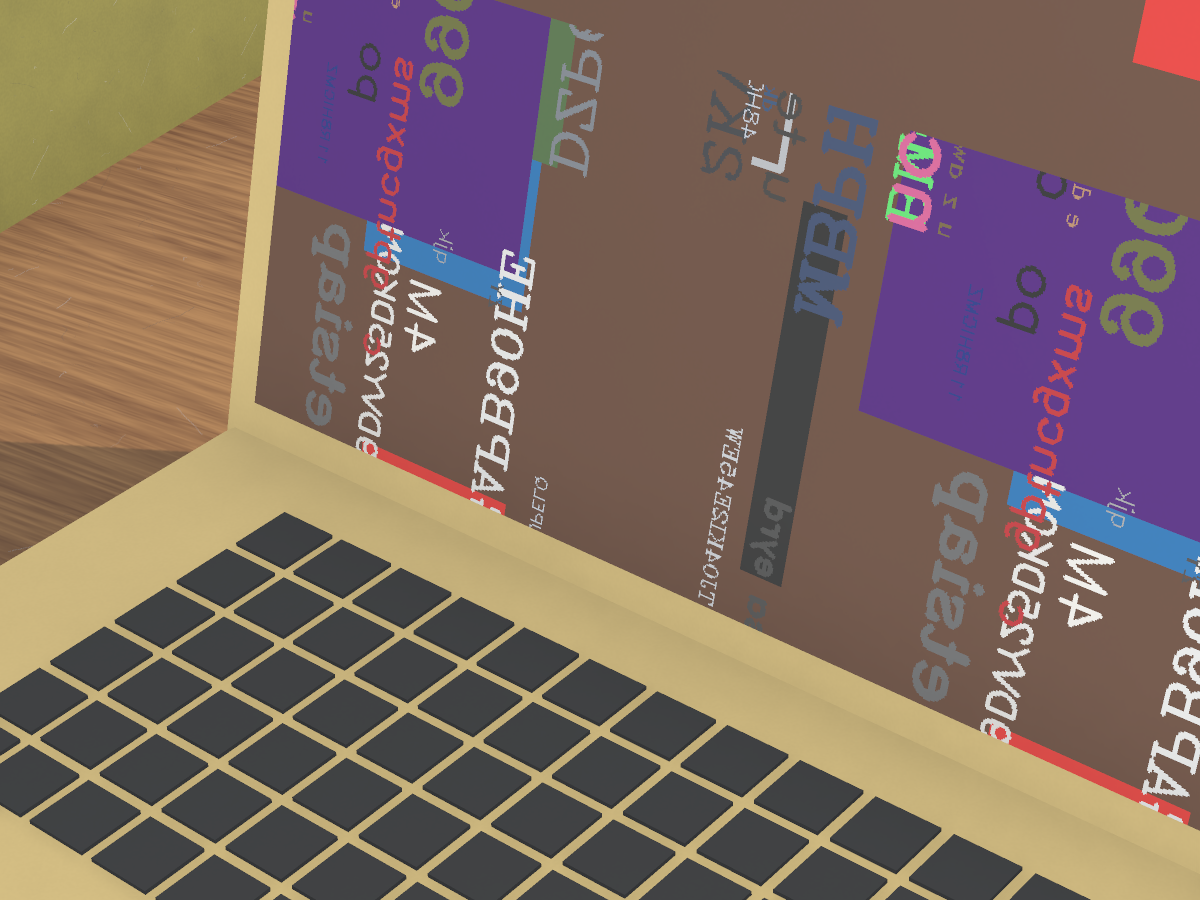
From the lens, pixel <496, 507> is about 62.2 cm away.
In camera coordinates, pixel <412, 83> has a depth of 61.2 cm.
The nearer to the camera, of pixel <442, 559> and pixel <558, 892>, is pixel <558, 892>.
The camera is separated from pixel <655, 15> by 56.5 cm.
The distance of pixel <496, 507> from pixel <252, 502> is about 6.4 cm.
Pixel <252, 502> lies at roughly 64.4 cm from the camera.
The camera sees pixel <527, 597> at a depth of 60.8 cm.
